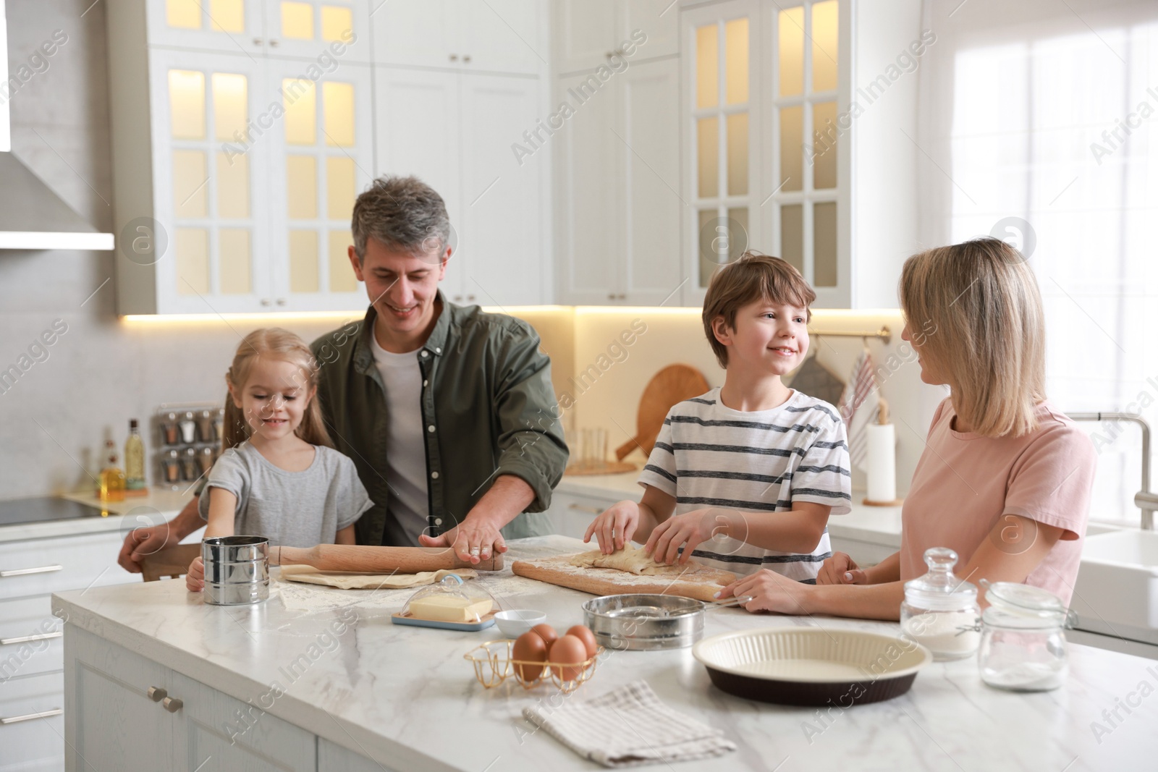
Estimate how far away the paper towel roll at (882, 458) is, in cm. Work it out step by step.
Edge pixels: (879, 424), (881, 502)
Physical size ≈ 22.3 cm
Size in pixels = sqrt((881 - 879)^2 + (502 - 424)^2) = 78 px
Focal length ≈ 1130 px
Depth = focal length * physical size / size in pixels = 1130 * 22.3 / 78 = 323.1 cm
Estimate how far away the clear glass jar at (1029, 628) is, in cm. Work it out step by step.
Edge pixels: (1023, 584), (1023, 690)
Physical size ≈ 11.4 cm
Size in pixels = 690 - 584 = 106 px
Depth = focal length * physical size / size in pixels = 1130 * 11.4 / 106 = 121.5 cm
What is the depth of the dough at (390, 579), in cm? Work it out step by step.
Edge pixels: (278, 573), (475, 577)
Physical size ≈ 31.2 cm
Size in pixels = sqrt((475 - 278)^2 + (577 - 573)^2) = 197 px
Depth = focal length * physical size / size in pixels = 1130 * 31.2 / 197 = 179.0 cm
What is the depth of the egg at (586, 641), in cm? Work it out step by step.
Edge pixels: (571, 626), (597, 653)
Physical size ≈ 4.2 cm
Size in pixels = sqrt((597 - 571)^2 + (653 - 626)^2) = 37 px
Depth = focal length * physical size / size in pixels = 1130 * 4.2 / 37 = 128.3 cm
